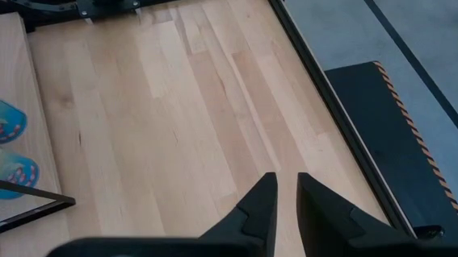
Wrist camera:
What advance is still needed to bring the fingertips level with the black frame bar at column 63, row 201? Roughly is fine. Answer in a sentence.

The forward offset of the black frame bar at column 63, row 201 from the gripper's fingertips along the tool axis is 25cm.

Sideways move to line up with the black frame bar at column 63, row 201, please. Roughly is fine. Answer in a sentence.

The left/right displacement of the black frame bar at column 63, row 201 relative to the tool tip is 32cm to the left.

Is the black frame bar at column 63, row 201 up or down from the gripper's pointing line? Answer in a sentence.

For pointing at the black frame bar at column 63, row 201, the required vertical shift in the tool frame is down.

